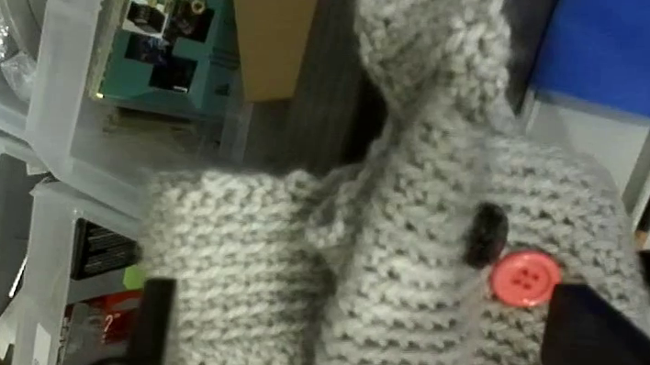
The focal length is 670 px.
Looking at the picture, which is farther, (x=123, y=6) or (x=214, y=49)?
(x=214, y=49)

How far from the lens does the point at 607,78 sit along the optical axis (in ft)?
0.762

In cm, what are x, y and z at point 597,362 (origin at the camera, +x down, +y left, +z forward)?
(3.7, -5.5, 14.4)

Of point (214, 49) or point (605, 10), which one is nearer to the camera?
point (605, 10)

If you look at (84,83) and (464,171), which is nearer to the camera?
(464,171)

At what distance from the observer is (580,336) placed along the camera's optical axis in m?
0.151

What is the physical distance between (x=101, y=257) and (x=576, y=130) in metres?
0.308

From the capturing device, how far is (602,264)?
20.0 centimetres

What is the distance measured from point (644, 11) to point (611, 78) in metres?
0.021

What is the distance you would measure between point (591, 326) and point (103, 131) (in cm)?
30.6

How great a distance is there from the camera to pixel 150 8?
0.395 meters

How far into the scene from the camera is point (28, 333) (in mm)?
414

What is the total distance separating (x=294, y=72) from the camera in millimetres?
393

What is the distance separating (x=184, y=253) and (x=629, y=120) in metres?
0.149

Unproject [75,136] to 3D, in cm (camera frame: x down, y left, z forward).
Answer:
(-2.6, 13.6, 35.6)

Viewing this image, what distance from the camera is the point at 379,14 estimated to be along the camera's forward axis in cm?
18.0

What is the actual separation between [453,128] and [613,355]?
5.9 cm

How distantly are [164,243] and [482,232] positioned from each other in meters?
0.086

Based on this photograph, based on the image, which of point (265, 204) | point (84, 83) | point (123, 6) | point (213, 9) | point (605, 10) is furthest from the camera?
point (213, 9)

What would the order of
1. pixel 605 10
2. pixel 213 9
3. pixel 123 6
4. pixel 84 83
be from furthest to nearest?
pixel 213 9 → pixel 123 6 → pixel 84 83 → pixel 605 10

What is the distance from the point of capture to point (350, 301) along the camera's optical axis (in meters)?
0.172

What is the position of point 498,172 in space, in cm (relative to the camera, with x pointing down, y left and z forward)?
(-0.2, -4.5, 18.6)

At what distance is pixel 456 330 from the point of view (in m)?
0.188
